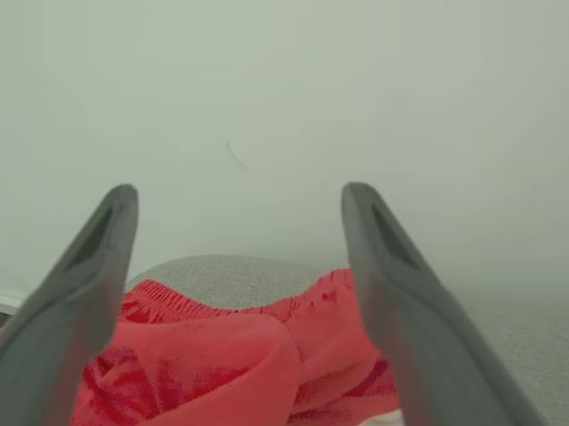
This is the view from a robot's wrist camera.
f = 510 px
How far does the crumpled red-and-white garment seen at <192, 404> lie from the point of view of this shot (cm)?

roughly 15.1cm

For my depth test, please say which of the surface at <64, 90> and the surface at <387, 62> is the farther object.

the surface at <64, 90>

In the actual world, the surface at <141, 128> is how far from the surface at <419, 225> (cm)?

roughly 29.7cm

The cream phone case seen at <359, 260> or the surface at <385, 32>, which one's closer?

cream phone case not visible

